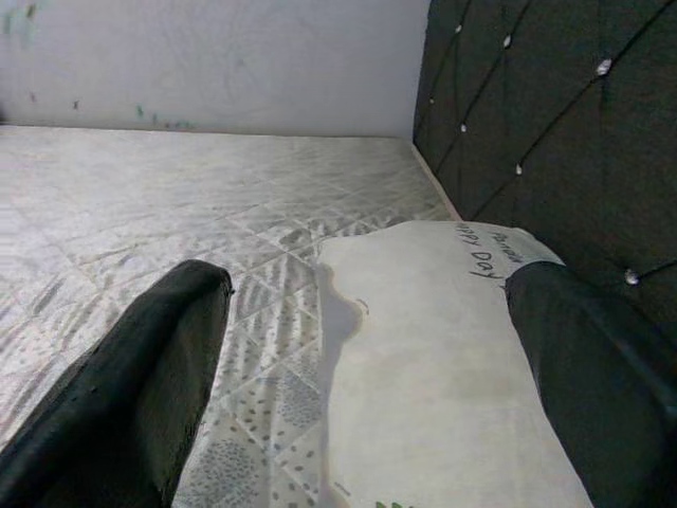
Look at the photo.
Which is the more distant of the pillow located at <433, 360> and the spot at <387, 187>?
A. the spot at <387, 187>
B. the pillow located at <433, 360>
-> A
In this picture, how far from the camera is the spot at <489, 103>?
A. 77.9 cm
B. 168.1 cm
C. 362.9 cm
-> A
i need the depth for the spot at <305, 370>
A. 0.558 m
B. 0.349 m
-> A
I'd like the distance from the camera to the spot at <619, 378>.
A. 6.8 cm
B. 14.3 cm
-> A
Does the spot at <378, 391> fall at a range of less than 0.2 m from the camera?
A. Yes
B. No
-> B
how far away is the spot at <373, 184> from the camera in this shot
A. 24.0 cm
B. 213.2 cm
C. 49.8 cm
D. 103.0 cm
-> D
